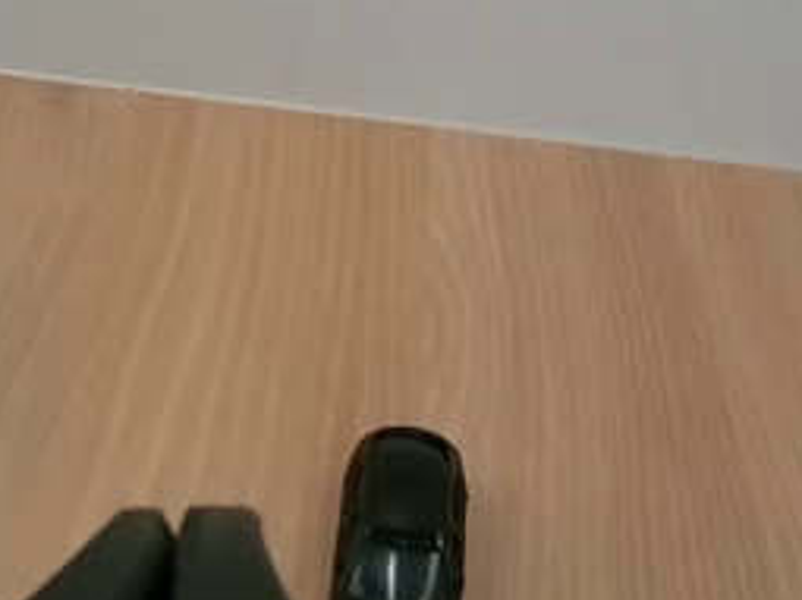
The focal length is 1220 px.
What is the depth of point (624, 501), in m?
0.30
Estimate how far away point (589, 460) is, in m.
0.31
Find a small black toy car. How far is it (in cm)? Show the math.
Pixel: (401, 567)
Opposite edges: (335, 569), (464, 576)
Size in the image = sqrt((464 - 335)**2 + (576 - 569)**2) = 129 px
Actual size ~ 2.7 cm
Distance from the camera = focal length * actual size / size in the image = 1220 * 2.7 / 129 = 25.5 cm
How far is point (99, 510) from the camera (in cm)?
28.3
